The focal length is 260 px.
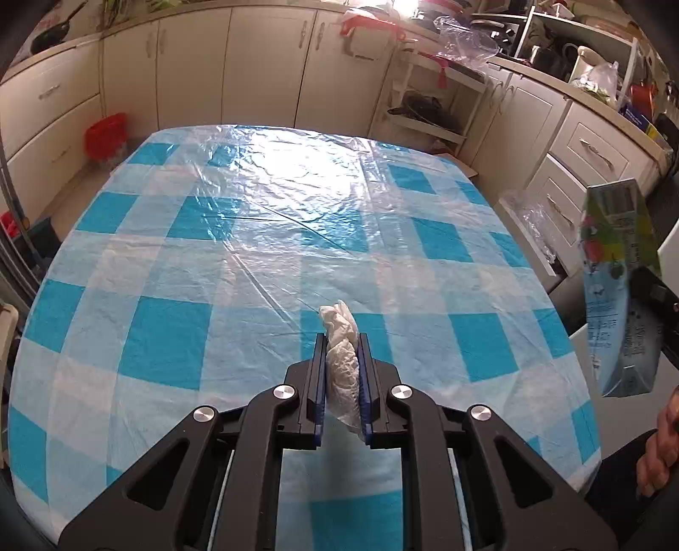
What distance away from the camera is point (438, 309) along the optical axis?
0.18 m

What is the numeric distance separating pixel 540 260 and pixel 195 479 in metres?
0.78

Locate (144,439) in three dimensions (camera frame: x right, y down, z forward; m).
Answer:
(-0.099, 0.084, 0.086)

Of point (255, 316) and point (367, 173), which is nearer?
point (255, 316)

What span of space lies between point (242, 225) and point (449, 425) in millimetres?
195

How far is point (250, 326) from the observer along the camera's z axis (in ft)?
0.48

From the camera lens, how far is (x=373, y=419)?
2.74 inches

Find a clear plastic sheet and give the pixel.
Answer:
(297, 182)

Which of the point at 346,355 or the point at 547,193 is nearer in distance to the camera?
the point at 346,355

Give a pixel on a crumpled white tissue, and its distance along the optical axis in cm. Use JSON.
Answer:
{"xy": [340, 339], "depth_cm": 11.2}

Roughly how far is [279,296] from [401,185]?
0.21 meters

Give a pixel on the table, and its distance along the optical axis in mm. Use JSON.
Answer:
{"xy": [127, 263], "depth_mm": 149}

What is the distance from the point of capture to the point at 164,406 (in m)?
0.10

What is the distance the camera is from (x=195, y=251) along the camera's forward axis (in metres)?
0.17

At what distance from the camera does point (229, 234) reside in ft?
0.62

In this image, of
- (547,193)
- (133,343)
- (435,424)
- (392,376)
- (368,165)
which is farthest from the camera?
(547,193)

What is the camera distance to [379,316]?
6.73 inches

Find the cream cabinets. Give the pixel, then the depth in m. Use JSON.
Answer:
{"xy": [255, 64], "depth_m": 0.830}

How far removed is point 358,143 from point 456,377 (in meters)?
0.33

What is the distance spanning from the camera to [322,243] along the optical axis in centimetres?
20.4

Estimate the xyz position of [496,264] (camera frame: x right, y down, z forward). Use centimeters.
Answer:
(16.7, -1.2, 23.8)
